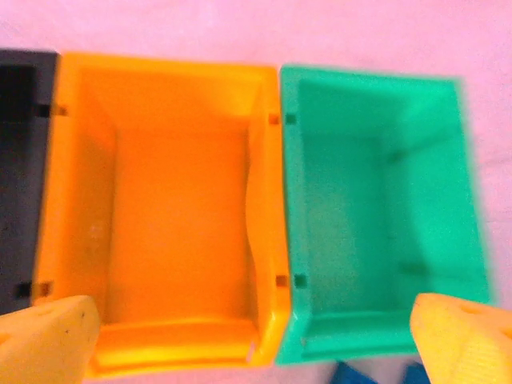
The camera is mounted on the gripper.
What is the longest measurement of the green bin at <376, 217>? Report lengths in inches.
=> Approximately 7.2 in
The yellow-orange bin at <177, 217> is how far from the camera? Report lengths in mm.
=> Approximately 233 mm
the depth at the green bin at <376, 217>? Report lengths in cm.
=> Approximately 25.8 cm
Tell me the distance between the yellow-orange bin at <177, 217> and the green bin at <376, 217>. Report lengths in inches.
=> Approximately 6.3 in
